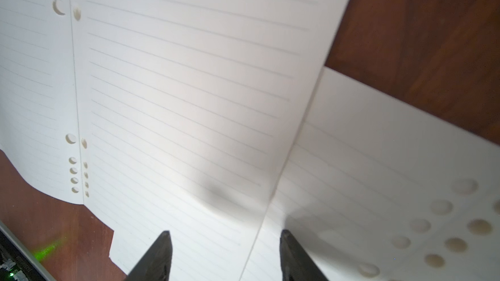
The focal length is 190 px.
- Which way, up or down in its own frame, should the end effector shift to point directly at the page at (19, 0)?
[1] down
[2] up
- [2]
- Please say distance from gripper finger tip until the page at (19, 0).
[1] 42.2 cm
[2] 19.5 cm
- [2]
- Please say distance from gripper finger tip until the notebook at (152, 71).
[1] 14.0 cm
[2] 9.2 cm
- [2]
